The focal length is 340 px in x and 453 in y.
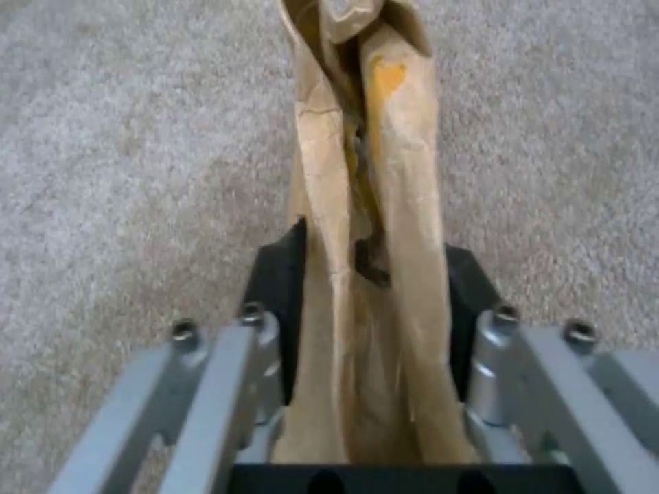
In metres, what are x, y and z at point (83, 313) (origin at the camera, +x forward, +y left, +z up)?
(0.166, 0.123, -0.024)

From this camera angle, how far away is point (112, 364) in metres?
0.159

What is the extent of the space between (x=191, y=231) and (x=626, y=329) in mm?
230

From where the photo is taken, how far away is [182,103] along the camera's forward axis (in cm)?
20.3

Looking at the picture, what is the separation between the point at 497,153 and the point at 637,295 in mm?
91

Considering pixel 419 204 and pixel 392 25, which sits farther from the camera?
pixel 392 25

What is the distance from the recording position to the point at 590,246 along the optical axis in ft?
0.600

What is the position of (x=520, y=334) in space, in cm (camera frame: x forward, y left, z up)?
(7.5, -4.3, -1.4)

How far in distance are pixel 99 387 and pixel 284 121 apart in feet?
0.463

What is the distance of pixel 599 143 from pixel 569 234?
5.5 centimetres

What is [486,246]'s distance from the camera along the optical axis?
18.3cm

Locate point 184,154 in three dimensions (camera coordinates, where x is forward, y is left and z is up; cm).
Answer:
(19.3, 8.4, 4.1)

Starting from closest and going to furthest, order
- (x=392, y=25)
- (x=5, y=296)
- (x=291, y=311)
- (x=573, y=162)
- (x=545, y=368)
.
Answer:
1. (x=545, y=368)
2. (x=291, y=311)
3. (x=392, y=25)
4. (x=5, y=296)
5. (x=573, y=162)

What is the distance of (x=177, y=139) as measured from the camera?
196 millimetres

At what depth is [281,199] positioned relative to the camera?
0.610 feet

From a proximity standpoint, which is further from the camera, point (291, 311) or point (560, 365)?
point (291, 311)

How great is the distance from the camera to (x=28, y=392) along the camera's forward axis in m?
0.154

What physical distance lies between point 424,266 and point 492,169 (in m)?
0.125

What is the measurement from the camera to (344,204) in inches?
4.37

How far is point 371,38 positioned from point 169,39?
0.160 metres

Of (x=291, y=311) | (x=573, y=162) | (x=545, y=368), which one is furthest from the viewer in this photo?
(x=573, y=162)

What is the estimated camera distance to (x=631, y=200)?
0.629 ft

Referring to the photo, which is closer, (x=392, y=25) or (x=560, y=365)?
(x=560, y=365)
